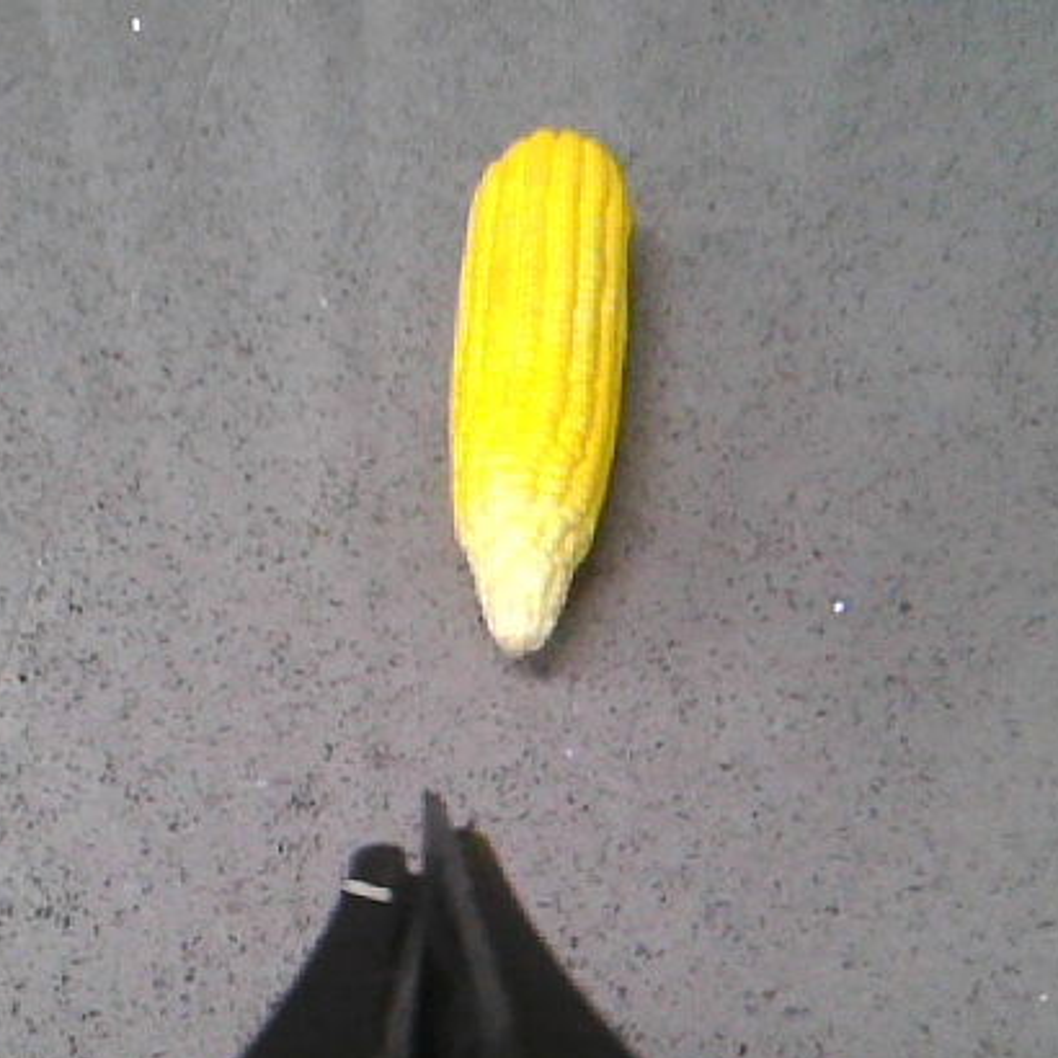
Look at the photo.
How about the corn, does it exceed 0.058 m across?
no

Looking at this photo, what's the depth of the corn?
0.355 m

